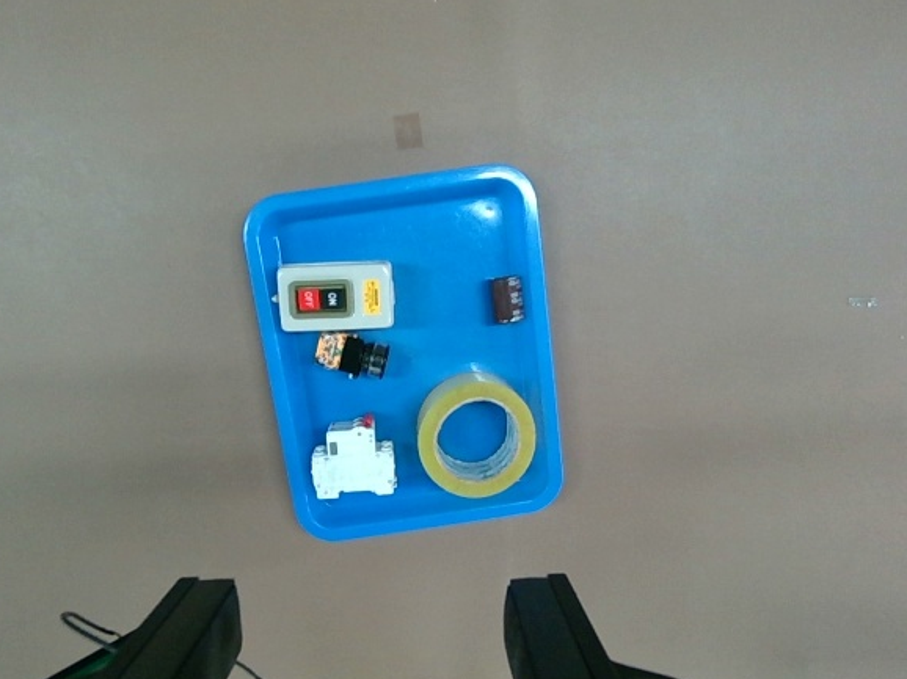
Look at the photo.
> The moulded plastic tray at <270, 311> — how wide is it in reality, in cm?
26.6
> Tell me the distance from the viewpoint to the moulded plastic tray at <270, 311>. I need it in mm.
549
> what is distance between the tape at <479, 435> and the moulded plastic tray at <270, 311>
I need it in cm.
23.8
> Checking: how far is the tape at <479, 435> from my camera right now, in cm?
61.6
